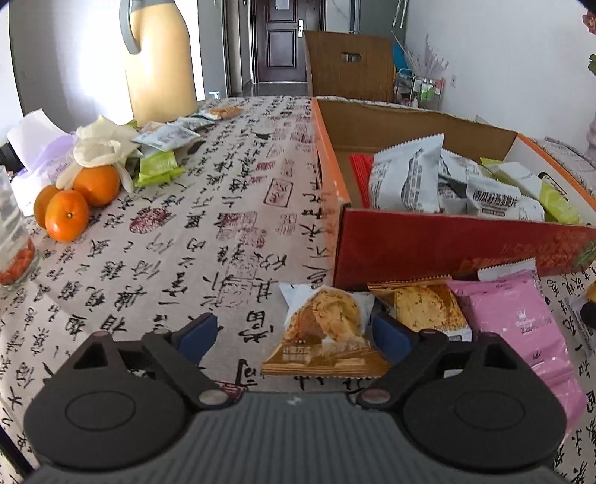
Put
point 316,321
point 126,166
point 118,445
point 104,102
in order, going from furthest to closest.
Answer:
point 104,102
point 126,166
point 316,321
point 118,445

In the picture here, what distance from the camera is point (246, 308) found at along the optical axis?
17.6 cm

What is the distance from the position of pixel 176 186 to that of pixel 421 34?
2.677 metres

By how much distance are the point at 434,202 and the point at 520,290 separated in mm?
83

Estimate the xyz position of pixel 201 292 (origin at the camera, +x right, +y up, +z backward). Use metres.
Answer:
(-0.065, -0.031, -0.185)

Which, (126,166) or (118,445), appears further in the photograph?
(126,166)

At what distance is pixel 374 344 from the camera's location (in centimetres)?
12.9

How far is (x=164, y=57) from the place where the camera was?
0.373 metres

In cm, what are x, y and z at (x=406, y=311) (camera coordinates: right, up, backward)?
(6.0, -3.4, -14.1)

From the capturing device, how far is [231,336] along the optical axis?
162mm

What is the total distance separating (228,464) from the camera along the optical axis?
3.8 centimetres

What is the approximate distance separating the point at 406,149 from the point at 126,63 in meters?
0.514

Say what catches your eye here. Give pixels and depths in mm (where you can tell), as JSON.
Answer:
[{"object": "brown cracker packet", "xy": [324, 335], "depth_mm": 130}, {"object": "tall yellow thermos", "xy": [157, 60], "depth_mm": 368}, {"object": "red cardboard box", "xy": [447, 246], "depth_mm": 152}, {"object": "glass", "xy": [11, 238]}, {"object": "pink packet", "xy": [522, 328], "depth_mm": 115}]

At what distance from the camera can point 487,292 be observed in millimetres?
139

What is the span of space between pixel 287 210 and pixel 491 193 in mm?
175

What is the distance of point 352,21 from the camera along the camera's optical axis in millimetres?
2116

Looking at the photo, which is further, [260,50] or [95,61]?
[260,50]

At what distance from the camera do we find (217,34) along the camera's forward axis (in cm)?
228.5
